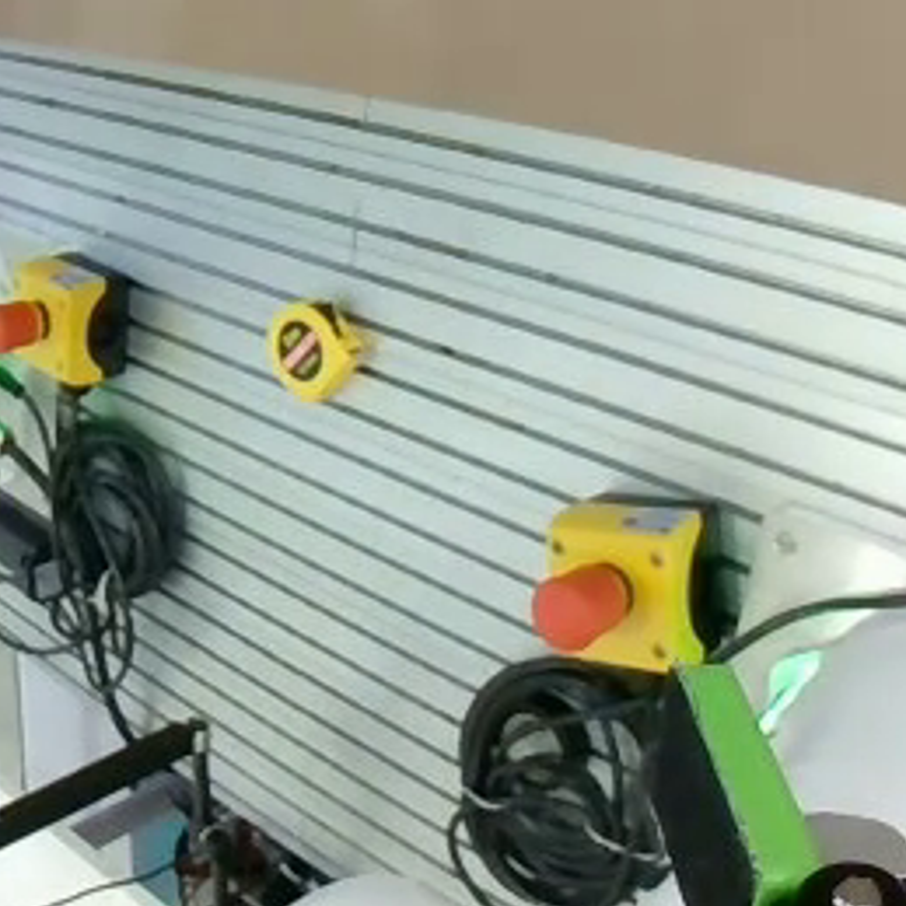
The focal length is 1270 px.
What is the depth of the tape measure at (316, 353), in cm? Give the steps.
Actual span ≈ 6.2 cm
Edges: (278, 315), (345, 382)
Span in pixels = sqrt((345 - 278)^2 + (382 - 315)^2) = 95 px
Depth = focal length * actual span / span in pixels = 1270 * 6.2 / 95 = 82.9 cm
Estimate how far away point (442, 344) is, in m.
0.74
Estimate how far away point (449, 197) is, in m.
0.72
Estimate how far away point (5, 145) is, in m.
1.02
